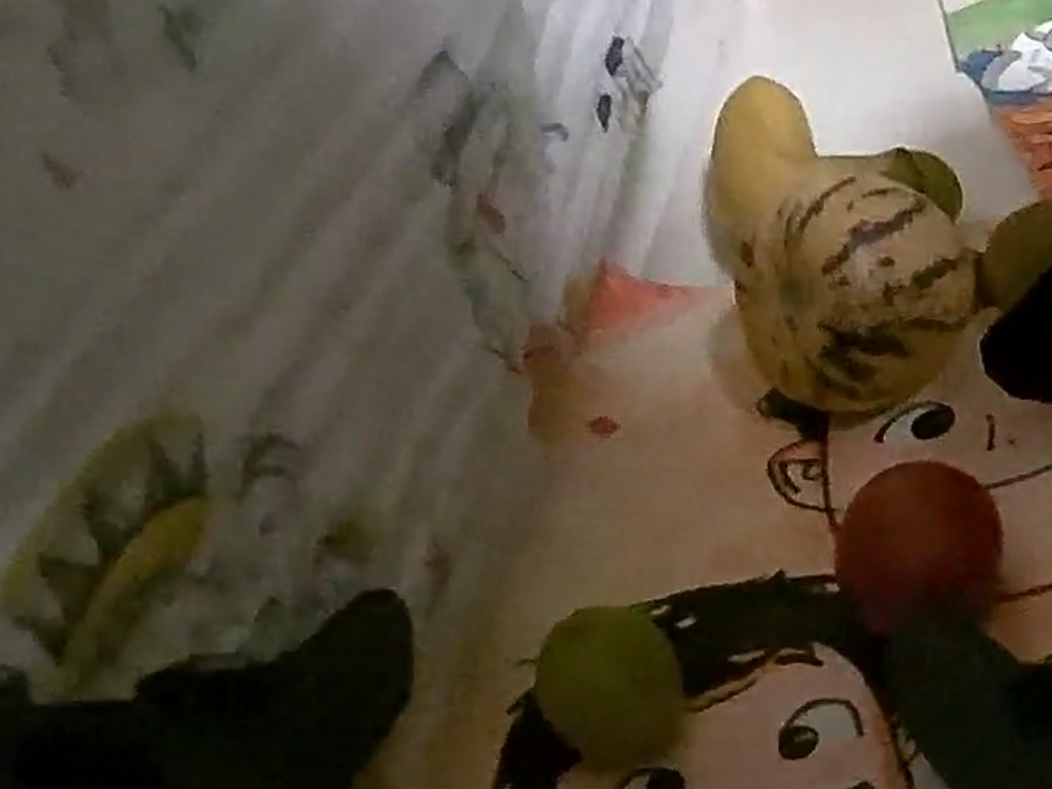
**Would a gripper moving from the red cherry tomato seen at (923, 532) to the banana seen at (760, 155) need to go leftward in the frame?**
yes

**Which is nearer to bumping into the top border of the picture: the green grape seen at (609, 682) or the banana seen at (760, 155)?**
the banana

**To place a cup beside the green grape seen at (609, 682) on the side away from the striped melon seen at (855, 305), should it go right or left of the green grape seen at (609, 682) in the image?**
left

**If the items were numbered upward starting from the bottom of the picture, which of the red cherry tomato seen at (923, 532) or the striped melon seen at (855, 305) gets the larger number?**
the striped melon

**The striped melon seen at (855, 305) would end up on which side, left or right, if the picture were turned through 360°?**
right

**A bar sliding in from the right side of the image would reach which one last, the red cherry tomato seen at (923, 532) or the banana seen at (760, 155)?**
the banana

